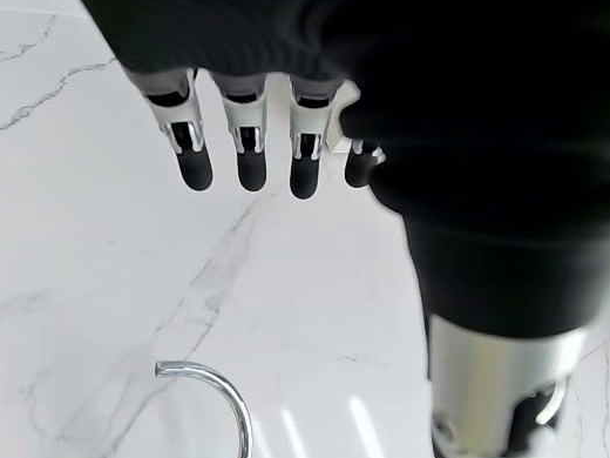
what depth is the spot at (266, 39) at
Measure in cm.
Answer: 7.4cm
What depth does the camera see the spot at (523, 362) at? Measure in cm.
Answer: 6.5cm
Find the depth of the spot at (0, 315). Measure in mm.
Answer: 510mm
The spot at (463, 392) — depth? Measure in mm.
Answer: 71mm
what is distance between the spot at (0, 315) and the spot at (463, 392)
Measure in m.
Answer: 0.644m
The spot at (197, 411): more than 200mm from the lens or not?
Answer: Yes
